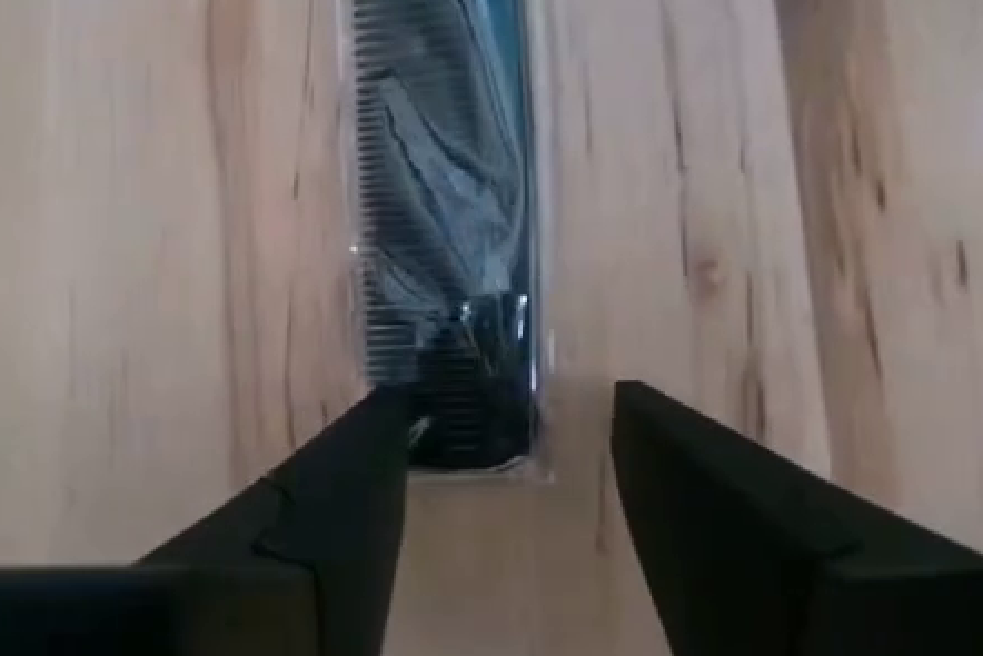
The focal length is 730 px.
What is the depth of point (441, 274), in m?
0.10
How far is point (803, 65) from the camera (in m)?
0.11
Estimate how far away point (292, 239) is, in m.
0.12
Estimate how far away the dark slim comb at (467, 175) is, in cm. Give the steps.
True size ≈ 2.6 cm
Opposite edges: (358, 179), (531, 173)
Size in pixels = √((531 - 358)² + (179 - 173)²) = 173 px
Depth = focal length × true size / size in pixels = 730 × 2.6 / 173 = 11.0 cm
